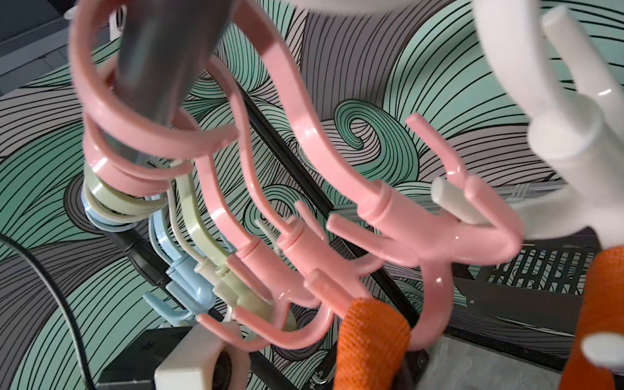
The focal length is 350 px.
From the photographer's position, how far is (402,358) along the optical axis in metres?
0.089

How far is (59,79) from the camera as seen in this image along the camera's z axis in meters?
0.703

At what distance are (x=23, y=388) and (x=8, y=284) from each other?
15.8 cm

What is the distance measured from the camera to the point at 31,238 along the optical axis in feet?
2.266

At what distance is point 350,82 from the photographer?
0.551 meters

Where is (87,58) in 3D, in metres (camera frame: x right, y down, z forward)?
(-0.046, -0.027, 0.083)

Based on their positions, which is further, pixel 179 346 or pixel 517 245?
pixel 179 346

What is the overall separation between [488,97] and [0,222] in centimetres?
77.7

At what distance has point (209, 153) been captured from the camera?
94 mm

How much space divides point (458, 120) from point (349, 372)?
43.0cm

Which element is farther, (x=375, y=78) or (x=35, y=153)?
(x=35, y=153)

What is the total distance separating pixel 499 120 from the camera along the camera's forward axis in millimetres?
400

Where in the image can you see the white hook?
(585, 167)

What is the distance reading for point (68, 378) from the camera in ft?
2.318

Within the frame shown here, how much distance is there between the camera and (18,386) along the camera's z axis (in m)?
0.680

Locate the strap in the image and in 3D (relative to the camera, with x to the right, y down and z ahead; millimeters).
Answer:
(365, 377), at (13, 38, 80)

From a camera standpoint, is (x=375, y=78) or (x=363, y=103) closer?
(x=375, y=78)

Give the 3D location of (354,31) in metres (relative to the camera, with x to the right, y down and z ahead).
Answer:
(0.064, -0.217, 0.481)

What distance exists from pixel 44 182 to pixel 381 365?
0.771 m
